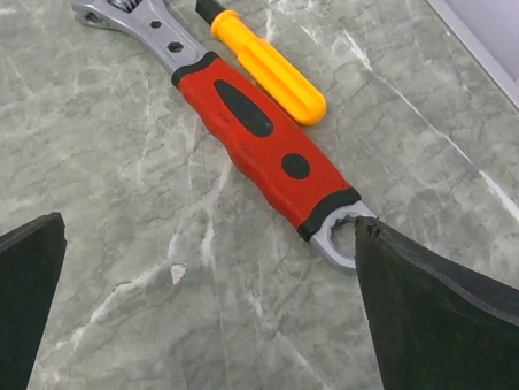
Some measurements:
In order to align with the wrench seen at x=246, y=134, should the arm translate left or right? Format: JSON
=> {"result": "right"}
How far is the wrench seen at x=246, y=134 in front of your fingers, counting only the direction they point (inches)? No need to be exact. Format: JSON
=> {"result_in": 3}
